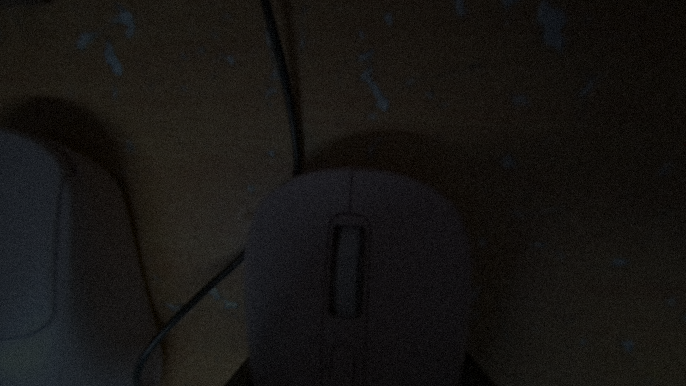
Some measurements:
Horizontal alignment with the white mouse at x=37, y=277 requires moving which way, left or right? Left!
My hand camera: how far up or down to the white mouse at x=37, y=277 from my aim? Approximately 1.5 inches up.
